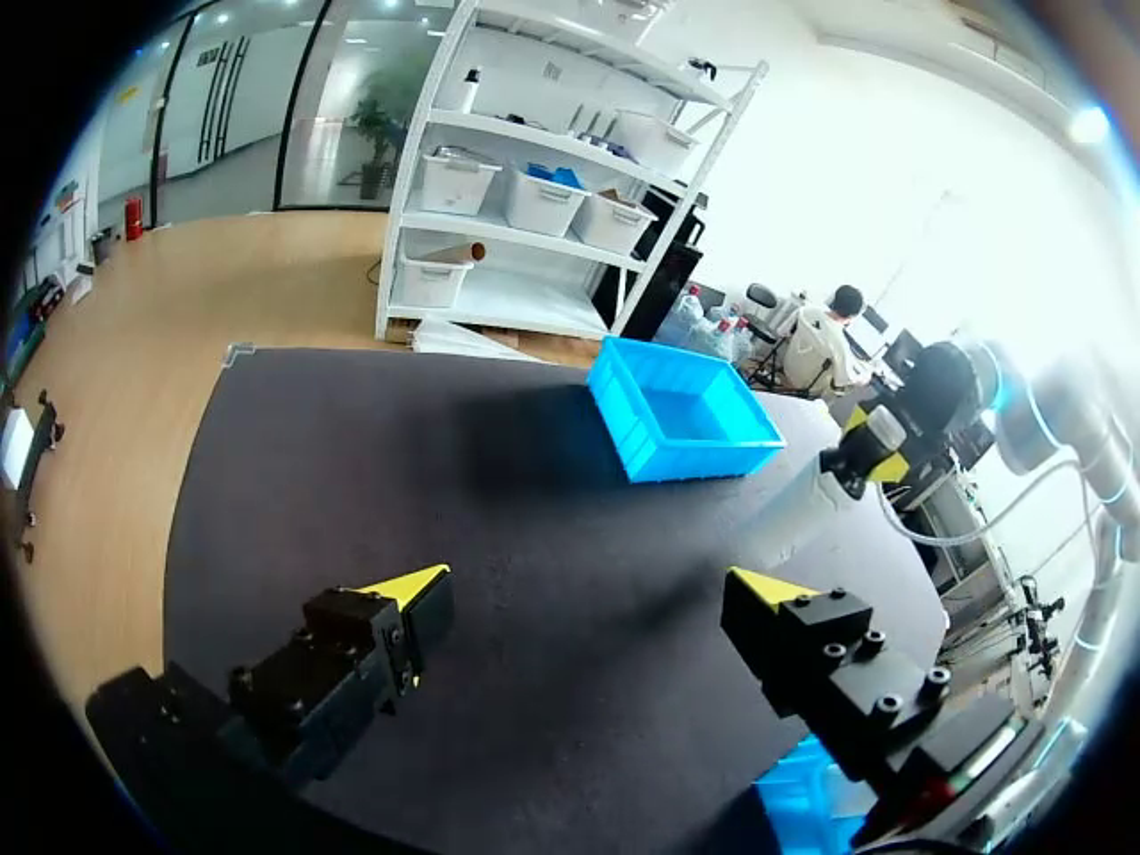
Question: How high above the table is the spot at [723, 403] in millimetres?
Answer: 35 millimeters

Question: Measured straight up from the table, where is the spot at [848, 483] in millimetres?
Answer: 161 millimeters

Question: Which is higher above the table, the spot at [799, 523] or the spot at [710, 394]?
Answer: the spot at [799, 523]

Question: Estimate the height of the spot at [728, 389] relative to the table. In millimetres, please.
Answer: 53 millimeters

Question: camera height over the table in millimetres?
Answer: 277 millimeters

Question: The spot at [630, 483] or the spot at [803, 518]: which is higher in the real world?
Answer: the spot at [803, 518]

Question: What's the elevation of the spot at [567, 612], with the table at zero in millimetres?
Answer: 0 millimeters

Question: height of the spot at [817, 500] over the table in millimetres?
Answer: 128 millimeters

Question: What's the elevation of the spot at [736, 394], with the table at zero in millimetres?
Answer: 60 millimeters

